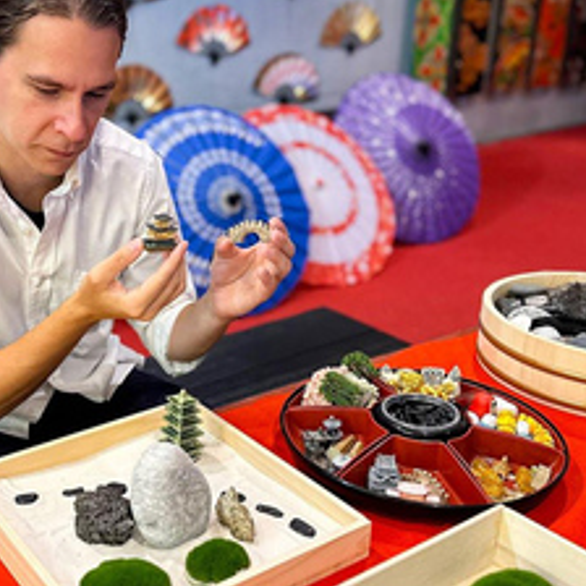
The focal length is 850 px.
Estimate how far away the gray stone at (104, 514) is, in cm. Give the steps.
Opposite edges: (108, 483), (108, 546)
True size: about 7.7 cm
Apparent size = 546 - 483 = 63 px
Depth = focal length * true size / apparent size = 850 * 7.7 / 63 = 103.9 cm
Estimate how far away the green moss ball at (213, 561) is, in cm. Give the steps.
Opposite edges: (187, 574), (245, 548)
True size: about 7.3 cm
Apparent size = sqrt((245 - 187)^2 + (574 - 548)^2) = 64 px
Depth = focal length * true size / apparent size = 850 * 7.3 / 64 = 97.0 cm
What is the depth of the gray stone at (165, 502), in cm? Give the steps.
Opposite edges: (165, 440), (165, 549)
True size: about 13.1 cm
Apparent size = 549 - 440 = 109 px
Depth = focal length * true size / apparent size = 850 * 13.1 / 109 = 102.2 cm
